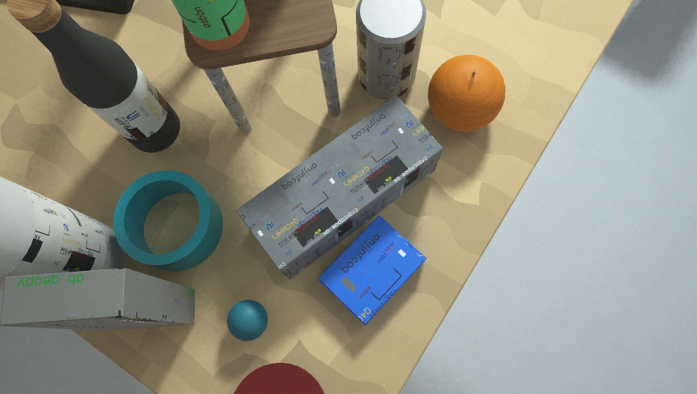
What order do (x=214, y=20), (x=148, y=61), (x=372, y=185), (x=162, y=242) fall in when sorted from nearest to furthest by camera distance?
(x=214, y=20)
(x=372, y=185)
(x=162, y=242)
(x=148, y=61)

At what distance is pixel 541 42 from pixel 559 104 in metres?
0.081

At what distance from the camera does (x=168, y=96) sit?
0.608m

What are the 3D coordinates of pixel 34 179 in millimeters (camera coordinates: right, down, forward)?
(-352, -20, 587)

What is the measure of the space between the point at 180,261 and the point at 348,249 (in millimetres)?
165

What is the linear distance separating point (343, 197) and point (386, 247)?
7.3 centimetres

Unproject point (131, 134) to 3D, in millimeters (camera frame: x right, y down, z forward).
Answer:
(-223, -65, 538)

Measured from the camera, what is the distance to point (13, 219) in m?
0.384

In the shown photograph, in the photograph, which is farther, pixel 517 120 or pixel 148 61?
pixel 148 61

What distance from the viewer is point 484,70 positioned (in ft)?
1.717

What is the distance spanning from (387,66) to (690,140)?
47.68 inches

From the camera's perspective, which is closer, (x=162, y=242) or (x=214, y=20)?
(x=214, y=20)

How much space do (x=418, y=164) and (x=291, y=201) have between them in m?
0.126

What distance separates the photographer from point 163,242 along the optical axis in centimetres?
56.2

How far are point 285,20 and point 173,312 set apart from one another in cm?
28.0

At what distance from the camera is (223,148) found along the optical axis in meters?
0.588

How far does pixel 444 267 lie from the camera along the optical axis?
544mm

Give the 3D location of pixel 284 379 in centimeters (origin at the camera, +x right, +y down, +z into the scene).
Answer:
(-6.3, 18.0, 51.6)

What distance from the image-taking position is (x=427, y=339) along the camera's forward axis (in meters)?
0.525

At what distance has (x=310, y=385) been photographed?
0.513 metres

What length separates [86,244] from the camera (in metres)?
0.484

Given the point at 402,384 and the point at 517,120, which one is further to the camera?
the point at 517,120

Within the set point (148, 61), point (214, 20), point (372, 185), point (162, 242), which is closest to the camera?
point (214, 20)
